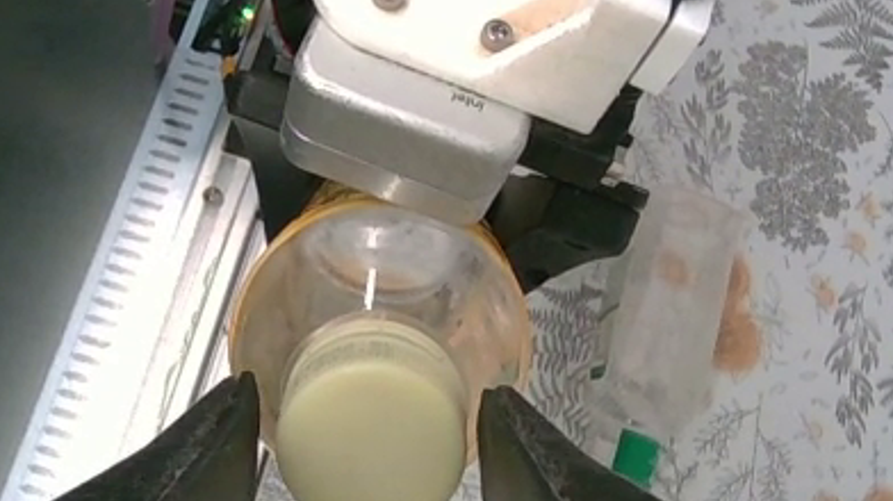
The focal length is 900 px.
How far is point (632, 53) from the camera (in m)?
0.137
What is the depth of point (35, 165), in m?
0.537
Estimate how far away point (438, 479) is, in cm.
14.4
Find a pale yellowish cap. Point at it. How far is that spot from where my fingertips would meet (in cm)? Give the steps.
Where the fingertips would meet: at (367, 403), depth ≈ 14.9 cm
Pale yellowish cap: at (374, 449), depth ≈ 14.2 cm
Ahead = object depth - fingertip depth = 14.2 - 14.9 = -0.7 cm
Right of the fingertips ≈ 0.1 cm
Down from the fingertips ≈ 0.6 cm
Distance = √(ahead² + right² + down²) = √((-0.7)² + 0.1² + 0.6²) = 0.9 cm
